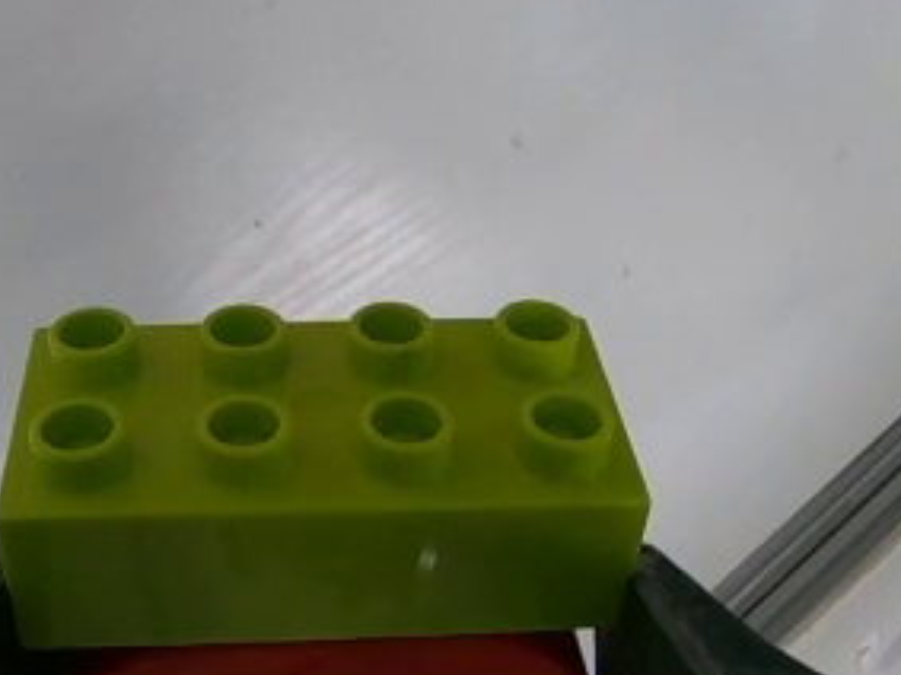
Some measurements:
How much is the width of the lime green lego?
A: 1.9 cm
B: 3.5 cm
B
How long is the lime green lego physically?
A: 6.3 cm
B: 32.3 cm
C: 18.7 cm
D: 10.8 cm
A
For this image, determine the depth of the lime green lego.
A: 12.1 cm
B: 51.6 cm
C: 5.9 cm
D: 25.0 cm
A
